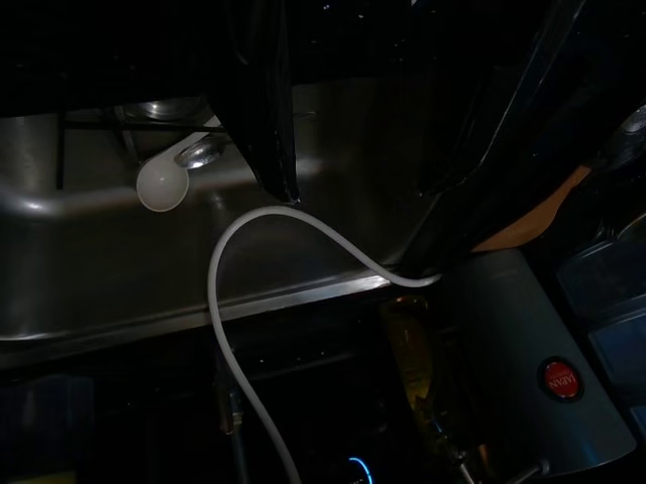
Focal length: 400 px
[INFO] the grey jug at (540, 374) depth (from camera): 42.6 centimetres
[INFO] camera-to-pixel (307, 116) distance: 53.0 centimetres
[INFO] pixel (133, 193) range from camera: 53.9 centimetres
